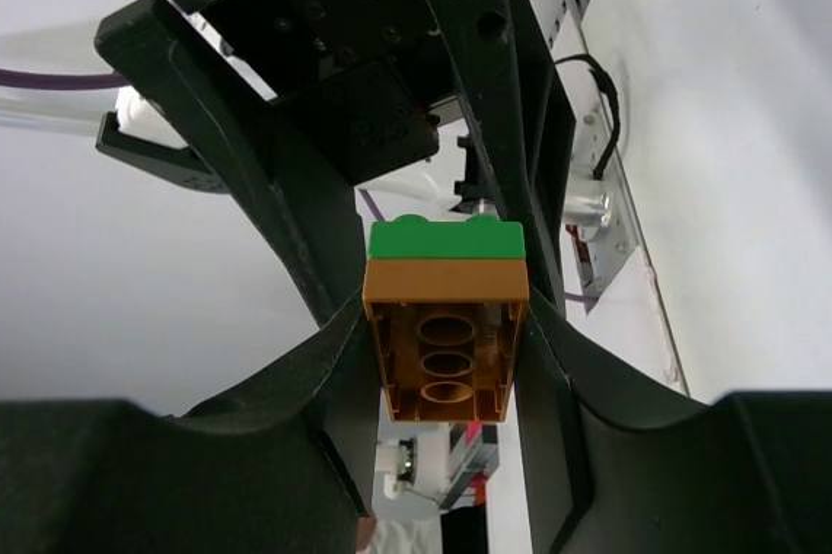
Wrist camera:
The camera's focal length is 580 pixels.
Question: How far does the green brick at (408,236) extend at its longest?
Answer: 31 mm

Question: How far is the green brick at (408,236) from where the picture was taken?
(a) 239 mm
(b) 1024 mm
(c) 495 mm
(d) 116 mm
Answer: (d) 116 mm

